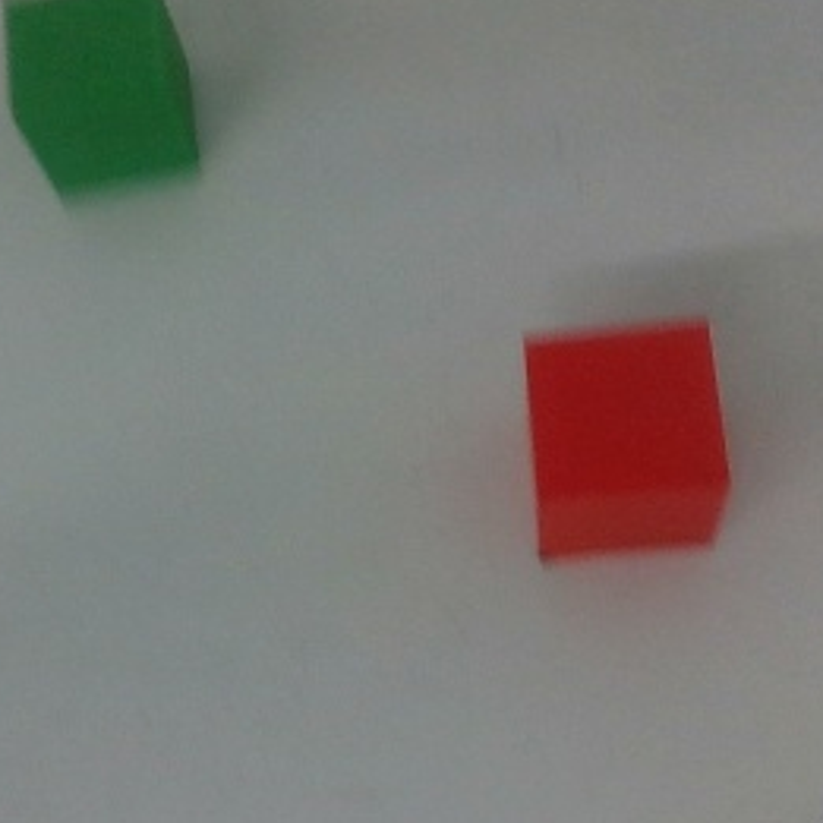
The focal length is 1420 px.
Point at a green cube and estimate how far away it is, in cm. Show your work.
Pixel: (96, 52)
Edge pixels: (9, 100), (186, 64)
Apparent size = sqrt((186 - 9)^2 + (100 - 64)^2) = 181 px
True size: about 5.7 cm
Depth = focal length * true size / apparent size = 1420 * 5.7 / 181 = 44.7 cm
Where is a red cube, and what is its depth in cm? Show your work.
Pixel: (622, 383)
Edge pixels: (618, 330), (637, 546)
Apparent size = sqrt((637 - 618)^2 + (546 - 330)^2) = 217 px
True size: about 6.1 cm
Depth = focal length * true size / apparent size = 1420 * 6.1 / 217 = 39.9 cm
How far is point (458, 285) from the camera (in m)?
0.45
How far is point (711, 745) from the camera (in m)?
0.39
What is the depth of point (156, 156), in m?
0.47
